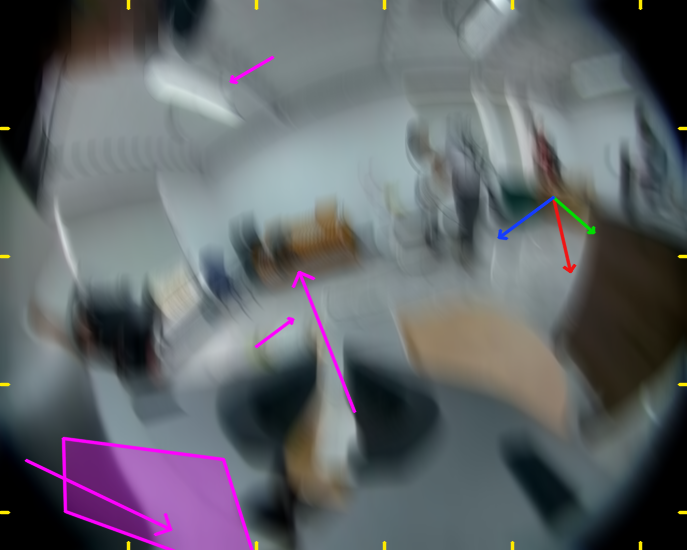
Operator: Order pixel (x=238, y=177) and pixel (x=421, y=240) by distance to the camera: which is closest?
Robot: pixel (x=421, y=240)
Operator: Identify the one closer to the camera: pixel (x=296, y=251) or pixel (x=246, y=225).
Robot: pixel (x=296, y=251)
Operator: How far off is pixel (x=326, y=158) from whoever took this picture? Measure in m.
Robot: 2.40
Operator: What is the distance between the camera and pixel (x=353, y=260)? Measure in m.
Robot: 2.45
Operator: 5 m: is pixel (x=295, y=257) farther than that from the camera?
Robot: no
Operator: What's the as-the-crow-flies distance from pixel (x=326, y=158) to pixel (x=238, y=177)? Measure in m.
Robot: 1.77
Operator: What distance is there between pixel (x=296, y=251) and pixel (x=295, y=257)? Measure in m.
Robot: 0.11
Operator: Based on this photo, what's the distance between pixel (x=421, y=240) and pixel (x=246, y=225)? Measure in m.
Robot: 3.20
